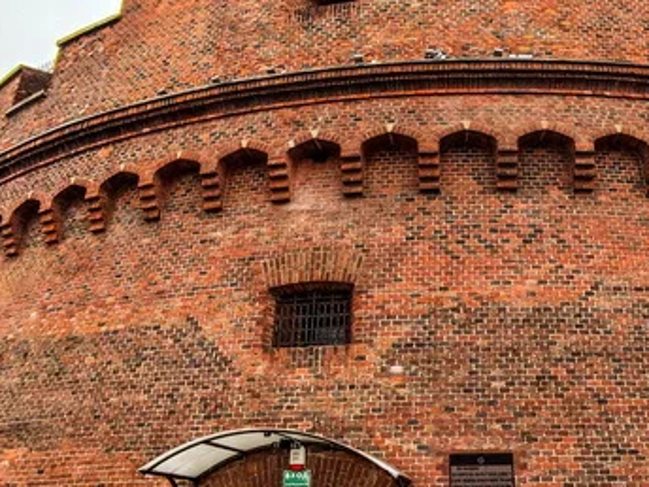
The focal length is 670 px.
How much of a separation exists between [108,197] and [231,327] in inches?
129

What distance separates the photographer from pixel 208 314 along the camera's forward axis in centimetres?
942

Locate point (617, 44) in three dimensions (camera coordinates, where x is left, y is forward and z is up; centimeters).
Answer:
(-458, 994, 310)

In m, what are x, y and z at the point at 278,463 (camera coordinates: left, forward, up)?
(0.53, 8.23, -2.71)

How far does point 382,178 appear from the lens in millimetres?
9509

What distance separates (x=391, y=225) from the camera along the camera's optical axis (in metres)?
9.16

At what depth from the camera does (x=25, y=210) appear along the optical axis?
11813 millimetres

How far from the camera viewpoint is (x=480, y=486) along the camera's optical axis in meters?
7.53

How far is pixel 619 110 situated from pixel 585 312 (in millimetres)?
3176

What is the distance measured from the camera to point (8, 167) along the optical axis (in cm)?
1247

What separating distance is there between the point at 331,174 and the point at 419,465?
4288mm

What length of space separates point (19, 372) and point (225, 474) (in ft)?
13.0

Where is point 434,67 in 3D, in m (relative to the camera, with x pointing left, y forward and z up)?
(-1.63, 9.60, 2.55)

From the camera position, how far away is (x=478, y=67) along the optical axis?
31.2 feet

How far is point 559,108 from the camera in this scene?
929 cm

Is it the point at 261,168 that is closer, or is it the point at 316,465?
the point at 316,465

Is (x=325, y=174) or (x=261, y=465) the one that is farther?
(x=325, y=174)

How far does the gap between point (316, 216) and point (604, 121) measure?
4358mm

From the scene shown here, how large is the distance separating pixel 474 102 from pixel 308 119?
2.44m

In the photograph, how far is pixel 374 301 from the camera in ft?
28.8
